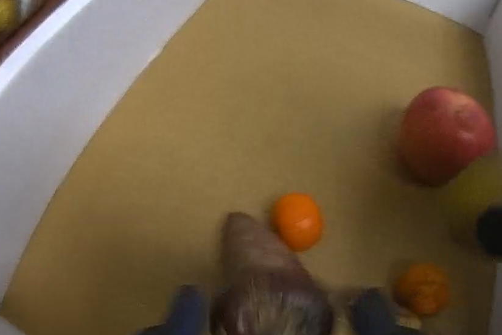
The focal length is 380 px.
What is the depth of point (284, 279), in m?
0.110
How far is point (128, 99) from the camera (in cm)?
25.6
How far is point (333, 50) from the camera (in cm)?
31.1
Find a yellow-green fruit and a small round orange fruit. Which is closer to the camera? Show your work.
Yellow-green fruit: at (497, 189), depth ≈ 12.2 cm
Small round orange fruit: at (298, 220), depth ≈ 20.2 cm
Comparison: 12.2 < 20.2
Answer: yellow-green fruit
